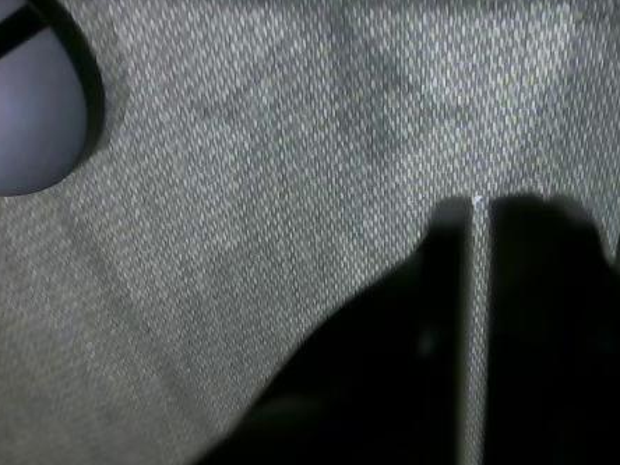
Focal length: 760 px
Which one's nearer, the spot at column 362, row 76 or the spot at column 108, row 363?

It looks like the spot at column 362, row 76 is nearer.

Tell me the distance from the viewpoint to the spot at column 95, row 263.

Maybe 30.2 inches.

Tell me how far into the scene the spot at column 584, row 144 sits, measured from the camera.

Close to 21.8 inches.

